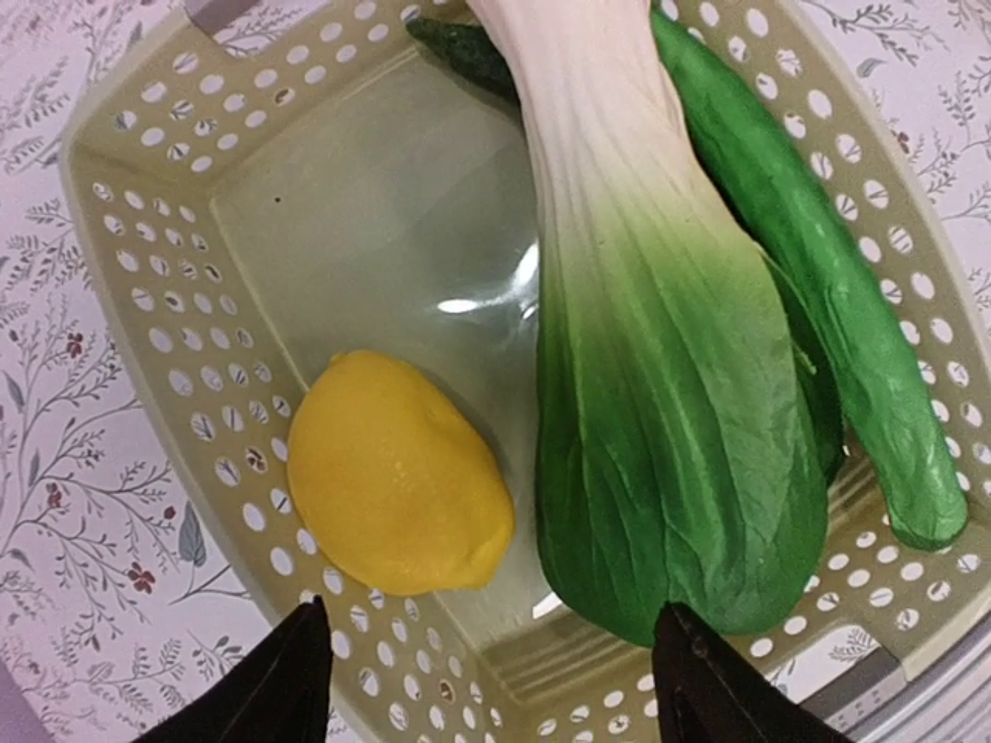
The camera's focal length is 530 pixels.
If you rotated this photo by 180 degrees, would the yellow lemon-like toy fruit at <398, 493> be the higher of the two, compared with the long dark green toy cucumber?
Yes

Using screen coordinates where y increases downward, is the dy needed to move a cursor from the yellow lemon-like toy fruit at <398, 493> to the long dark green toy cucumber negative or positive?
Negative

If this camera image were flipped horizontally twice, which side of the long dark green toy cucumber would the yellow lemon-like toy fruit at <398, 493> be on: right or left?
Left

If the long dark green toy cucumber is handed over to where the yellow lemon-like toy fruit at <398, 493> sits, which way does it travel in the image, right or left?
Left

